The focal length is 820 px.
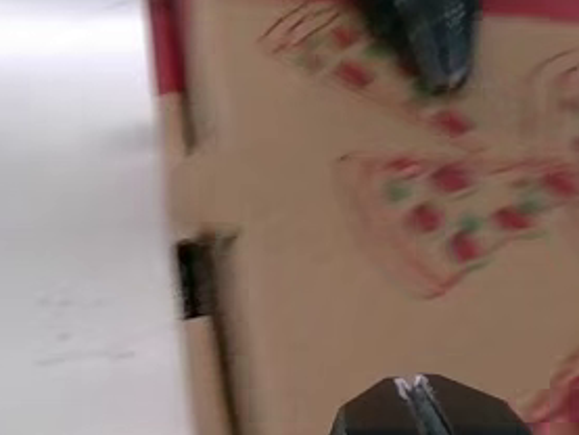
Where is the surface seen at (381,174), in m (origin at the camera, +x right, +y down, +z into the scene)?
(0.016, -0.007, 0.147)

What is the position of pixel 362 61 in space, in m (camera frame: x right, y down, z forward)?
(0.015, -0.030, 0.166)

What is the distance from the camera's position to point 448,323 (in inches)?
4.95

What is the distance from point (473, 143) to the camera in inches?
6.20

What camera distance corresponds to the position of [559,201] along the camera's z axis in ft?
0.498

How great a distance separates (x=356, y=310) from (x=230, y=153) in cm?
3.8

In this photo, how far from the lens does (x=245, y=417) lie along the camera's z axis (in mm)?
114

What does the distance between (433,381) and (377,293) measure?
0.038 meters

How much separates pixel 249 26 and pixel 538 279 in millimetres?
74

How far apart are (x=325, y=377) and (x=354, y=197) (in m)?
0.038

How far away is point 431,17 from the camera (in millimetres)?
163

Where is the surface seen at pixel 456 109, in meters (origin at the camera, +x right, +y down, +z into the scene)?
(0.033, -0.021, 0.163)

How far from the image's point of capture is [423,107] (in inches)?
6.35

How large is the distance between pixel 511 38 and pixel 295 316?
3.74 inches

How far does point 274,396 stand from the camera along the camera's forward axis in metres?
0.113

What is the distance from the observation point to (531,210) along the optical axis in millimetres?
149

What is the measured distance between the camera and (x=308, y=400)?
0.112 meters
